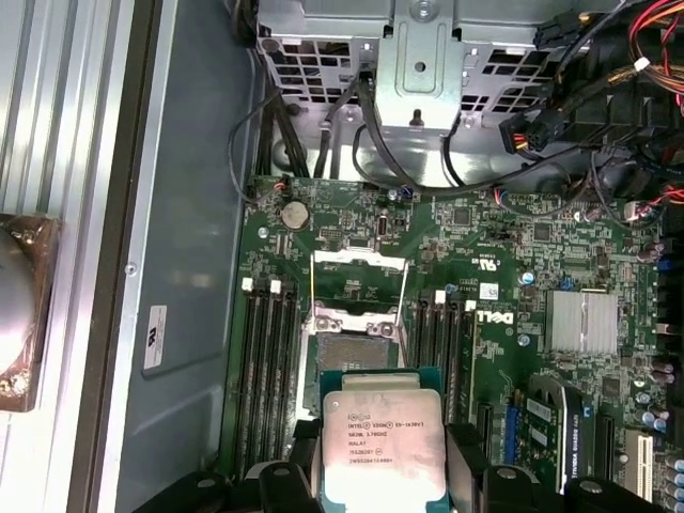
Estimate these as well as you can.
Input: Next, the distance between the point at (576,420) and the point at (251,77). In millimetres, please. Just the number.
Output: 312
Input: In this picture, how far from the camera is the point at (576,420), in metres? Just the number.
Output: 0.228
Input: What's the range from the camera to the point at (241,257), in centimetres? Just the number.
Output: 31.8
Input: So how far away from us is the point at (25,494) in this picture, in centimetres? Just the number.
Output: 33.5
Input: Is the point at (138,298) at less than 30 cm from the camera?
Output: yes
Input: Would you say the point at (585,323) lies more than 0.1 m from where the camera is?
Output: yes
